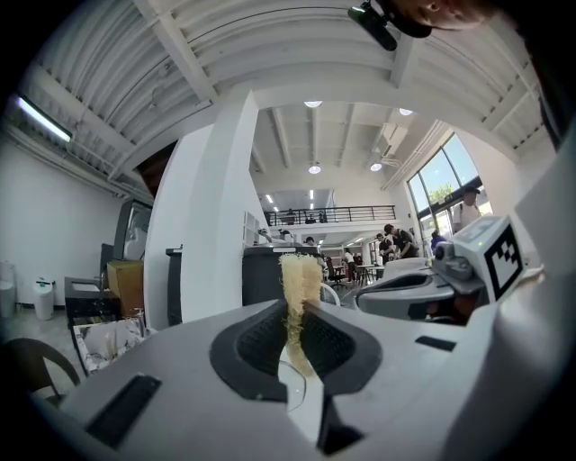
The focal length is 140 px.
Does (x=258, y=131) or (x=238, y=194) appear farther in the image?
(x=258, y=131)

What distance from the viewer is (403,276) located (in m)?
0.14

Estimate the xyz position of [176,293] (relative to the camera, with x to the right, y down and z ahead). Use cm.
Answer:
(-92.3, 51.5, 85.8)

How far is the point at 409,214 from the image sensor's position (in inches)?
178.67

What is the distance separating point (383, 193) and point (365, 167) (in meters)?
1.57

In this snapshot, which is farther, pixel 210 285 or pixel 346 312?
pixel 210 285

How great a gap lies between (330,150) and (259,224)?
5.11 meters

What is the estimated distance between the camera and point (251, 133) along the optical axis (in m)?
0.94

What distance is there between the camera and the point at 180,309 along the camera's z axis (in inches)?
32.11

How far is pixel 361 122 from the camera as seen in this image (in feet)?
12.62

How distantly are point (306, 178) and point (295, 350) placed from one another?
6943mm

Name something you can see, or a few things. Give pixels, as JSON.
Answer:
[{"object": "sponge", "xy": [298, 281]}]

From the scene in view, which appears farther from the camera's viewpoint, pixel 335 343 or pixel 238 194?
pixel 238 194

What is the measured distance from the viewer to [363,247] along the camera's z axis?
6.03 metres

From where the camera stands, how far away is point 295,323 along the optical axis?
9.7 centimetres

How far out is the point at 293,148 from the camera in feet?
19.34

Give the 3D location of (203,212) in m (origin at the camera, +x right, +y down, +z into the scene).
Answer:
(-0.411, -0.088, 0.582)

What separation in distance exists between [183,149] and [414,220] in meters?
7.12
